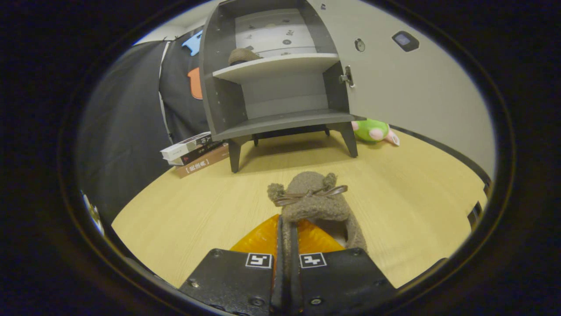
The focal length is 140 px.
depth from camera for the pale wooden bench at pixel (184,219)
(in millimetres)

203 millimeters.

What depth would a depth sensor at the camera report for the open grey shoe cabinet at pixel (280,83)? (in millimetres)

485 millimeters.

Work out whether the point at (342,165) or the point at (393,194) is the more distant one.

The point at (342,165).

